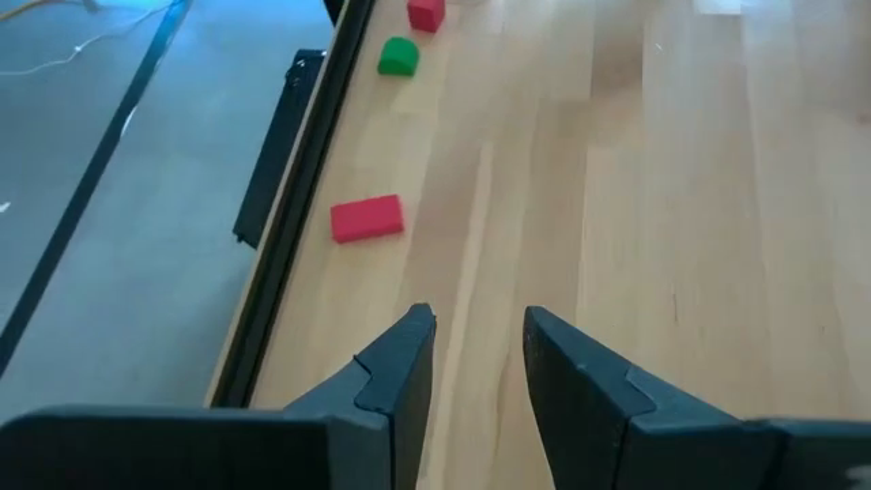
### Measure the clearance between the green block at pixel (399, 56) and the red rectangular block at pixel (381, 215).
about 145mm

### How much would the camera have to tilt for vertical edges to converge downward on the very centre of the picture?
about 24 degrees

